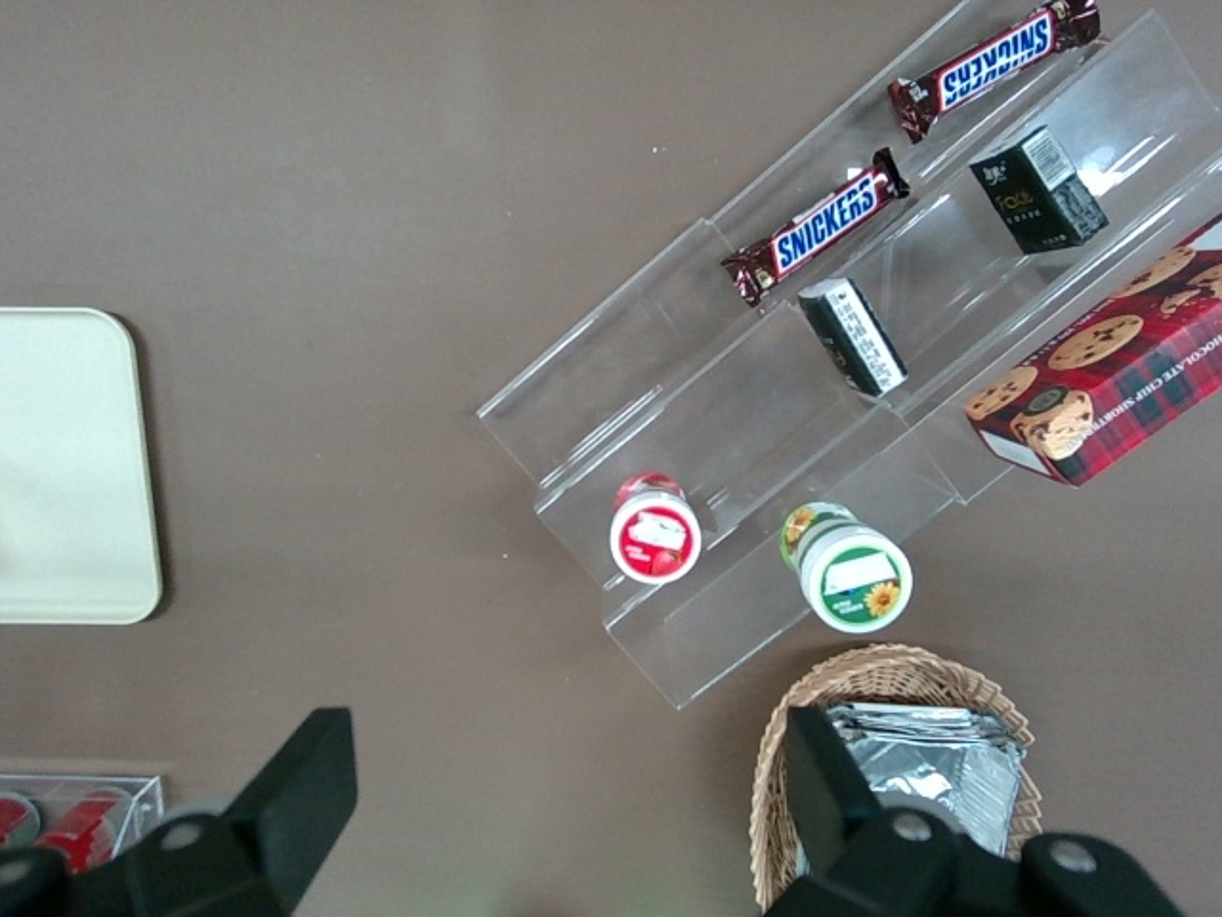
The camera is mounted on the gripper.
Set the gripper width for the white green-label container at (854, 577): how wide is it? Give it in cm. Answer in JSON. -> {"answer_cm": 4.8}
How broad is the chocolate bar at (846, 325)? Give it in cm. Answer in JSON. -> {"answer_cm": 3.5}
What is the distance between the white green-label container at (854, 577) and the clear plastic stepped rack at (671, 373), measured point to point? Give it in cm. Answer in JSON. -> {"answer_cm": 26.3}
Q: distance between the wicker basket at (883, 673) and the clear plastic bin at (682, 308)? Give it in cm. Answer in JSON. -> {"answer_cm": 33.8}
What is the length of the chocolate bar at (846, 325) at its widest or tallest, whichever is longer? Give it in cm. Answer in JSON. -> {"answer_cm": 7.4}
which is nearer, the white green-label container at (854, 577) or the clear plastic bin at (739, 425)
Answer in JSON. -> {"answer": "white green-label container"}
